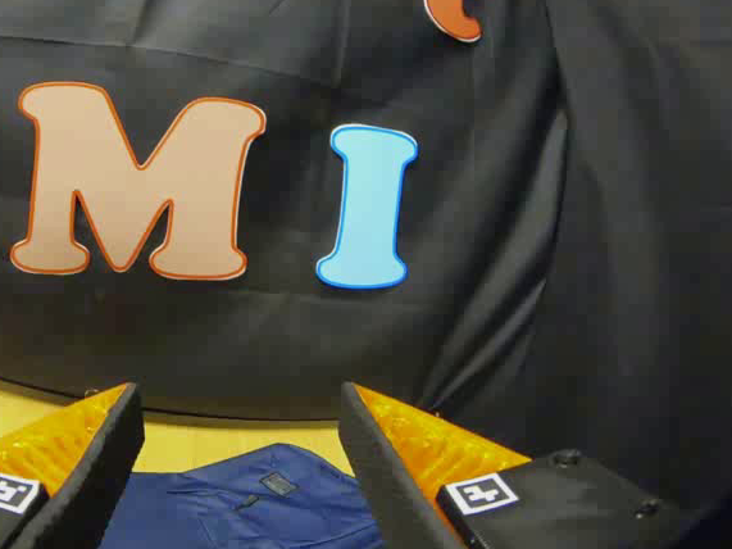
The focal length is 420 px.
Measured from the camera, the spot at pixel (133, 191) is 47.0 centimetres away.
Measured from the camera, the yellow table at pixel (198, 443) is 60.1 centimetres away.
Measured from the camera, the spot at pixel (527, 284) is 87.7 centimetres away.
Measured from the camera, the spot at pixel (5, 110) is 34.6 centimetres away.
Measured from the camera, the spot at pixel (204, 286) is 56.8 centimetres away.
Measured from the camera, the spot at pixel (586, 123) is 81.5 centimetres away.
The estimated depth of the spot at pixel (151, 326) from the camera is 55.4 centimetres.
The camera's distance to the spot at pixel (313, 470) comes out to 50.9 centimetres.
